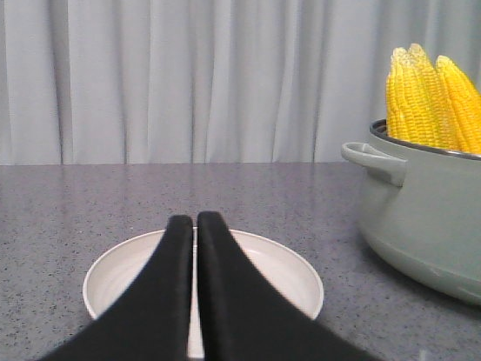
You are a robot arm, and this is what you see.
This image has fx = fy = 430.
(1) Break down the path from the hand to the cream plate at column 118, row 265 into its three gripper-frame parts.
Options: 6.5 cm to the left / 18.9 cm up / 22.9 cm forward | 6.5 cm to the right / 18.9 cm up / 22.9 cm forward | 6.5 cm to the right / 18.9 cm down / 22.9 cm forward | 6.5 cm to the left / 18.9 cm down / 22.9 cm forward
Solution: 6.5 cm to the left / 18.9 cm down / 22.9 cm forward
(2) In the direction the gripper is pointing, how far off is the pot at column 420, row 209?
Options: 65.5 cm | 37.8 cm | 21.8 cm | 12.6 cm
Solution: 21.8 cm
(3) gripper has to go right for the pot at column 420, row 209?
Options: Yes | No
Solution: Yes
